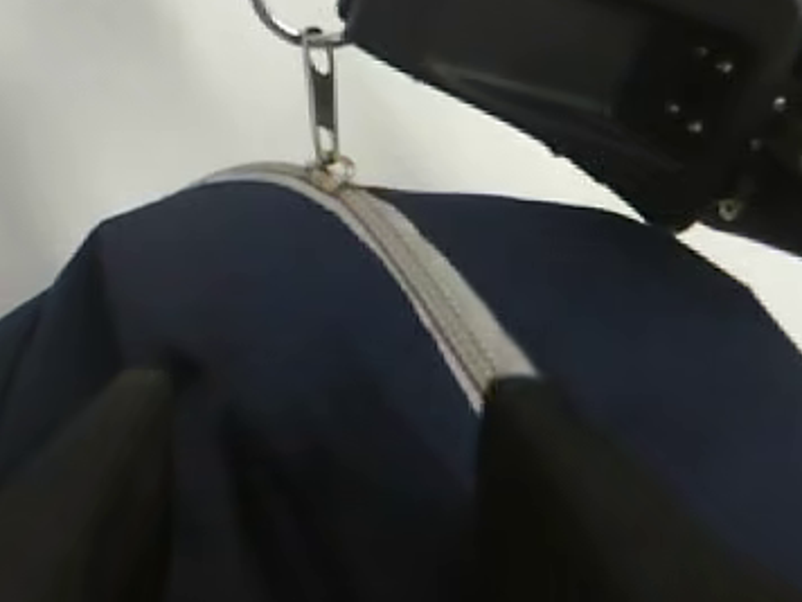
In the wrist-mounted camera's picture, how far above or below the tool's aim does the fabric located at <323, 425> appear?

Offset is 9 mm up.

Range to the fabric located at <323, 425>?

About 114 mm.

